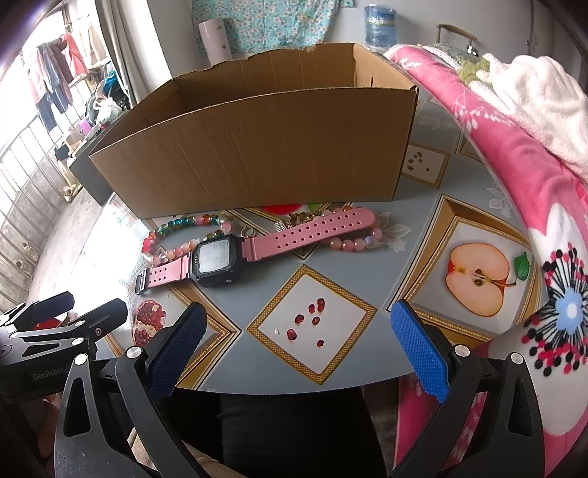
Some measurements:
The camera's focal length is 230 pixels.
> For this image, determine the depth of the cardboard box at pixel (257, 147). Report lengths in mm.
162 mm
> Who's closer to the camera, the pink watch at pixel (235, 254) or the surface at (297, 100)?
The surface at (297, 100)
> Is the surface at (391, 353) farther from the camera than the surface at (233, 63), or is it the other way around?
The surface at (233, 63)
> What's the camera's distance to the surface at (319, 365) (mm)?
137 mm
